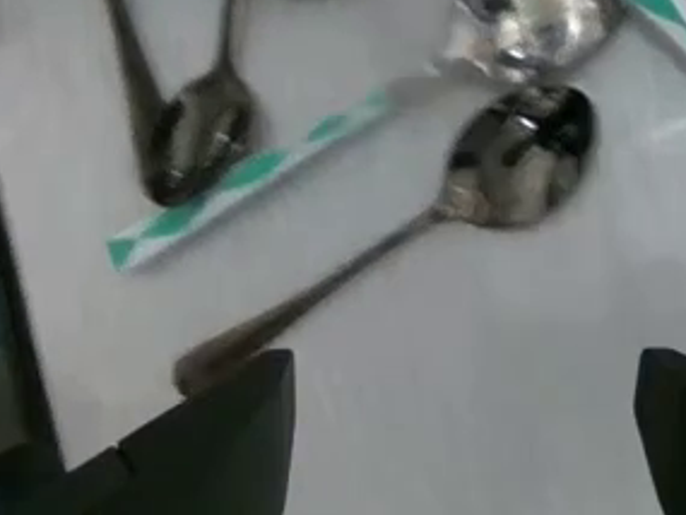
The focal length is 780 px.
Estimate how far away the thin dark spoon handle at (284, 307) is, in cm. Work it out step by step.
Physical span ≈ 11.0 cm
Opposite edges: (175, 384), (422, 212)
Span in pixels = √((422 − 175)² + (384 − 212)²) = 301 px
Depth = focal length × physical span ÷ span in pixels = 780 × 11.0 ÷ 301 = 28.5 cm
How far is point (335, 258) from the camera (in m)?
0.270
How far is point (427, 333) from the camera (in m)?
0.259
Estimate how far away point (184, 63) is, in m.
0.294
